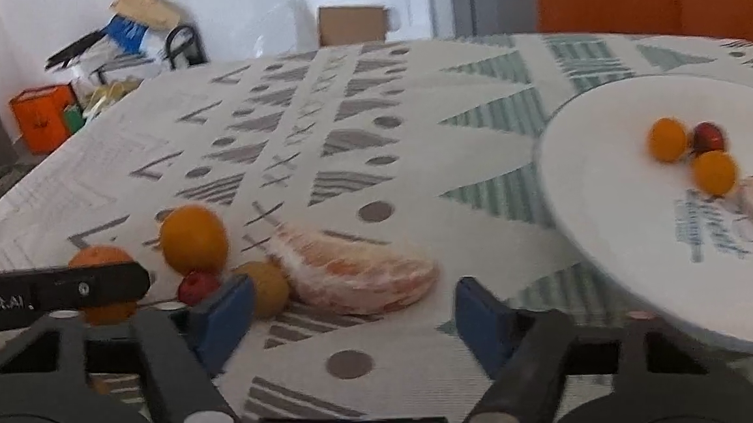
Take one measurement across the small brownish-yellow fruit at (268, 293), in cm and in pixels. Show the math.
True span ≈ 2.5 cm
Opposite edges: (253, 262), (278, 313)
Span in pixels = √((278 − 253)² + (313 − 262)²) = 57 px
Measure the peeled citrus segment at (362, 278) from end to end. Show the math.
True span ≈ 7.2 cm
Opposite edges: (272, 259), (428, 292)
Span in pixels = √((428 − 272)² + (292 − 259)²) = 159 px
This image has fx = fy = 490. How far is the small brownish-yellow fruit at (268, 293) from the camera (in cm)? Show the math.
Depth = focal length × true span / span in pixels = 490 × 2.5 / 57 = 21.5 cm
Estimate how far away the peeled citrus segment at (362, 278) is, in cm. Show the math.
Depth = focal length × true span / span in pixels = 490 × 7.2 / 159 = 22.2 cm
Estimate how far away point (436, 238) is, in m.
0.231
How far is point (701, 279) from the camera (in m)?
0.169
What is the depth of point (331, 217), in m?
0.260
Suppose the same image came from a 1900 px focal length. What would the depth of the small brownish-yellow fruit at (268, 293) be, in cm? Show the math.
Depth = focal length × true span / span in pixels = 1900 × 2.5 / 57 = 83.3 cm
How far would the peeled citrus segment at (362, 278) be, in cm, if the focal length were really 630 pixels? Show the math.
Depth = focal length × true span / span in pixels = 630 × 7.2 / 159 = 28.5 cm
